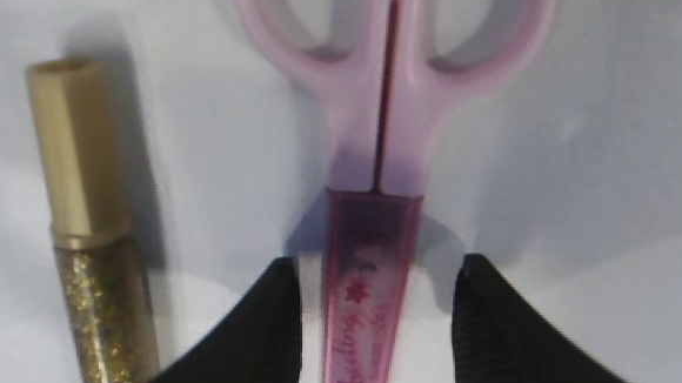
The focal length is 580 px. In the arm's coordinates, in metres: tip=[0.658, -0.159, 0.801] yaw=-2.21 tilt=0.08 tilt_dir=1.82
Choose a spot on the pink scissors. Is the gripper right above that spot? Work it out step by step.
Pink scissors: at (382, 127)
Where the gripper would land: (373, 273)
Offset right in the image ≈ 0.001 m
Offset up in the image ≈ 0.032 m
Image right, in the arm's axes = (cos(yaw), sin(yaw)) = (cos(-2.21), sin(-2.21)) = (-0.597, -0.803)
Image up, in the arm's axes = (-sin(yaw), cos(yaw)) = (0.803, -0.597)
Move = offset right × image right + offset up × image up = 0.001 × (-0.597, -0.803) + 0.032 × (0.803, -0.597) = (0.025, -0.020) m
Target = tip + move = (0.658, -0.159) + (0.025, -0.020) = (0.683, -0.179) m
Distance to move = √(0.025² + (-0.020)²) = 0.032 m
Lined up (within 0.02 m)? 0.032 ≥ 0.02, so no
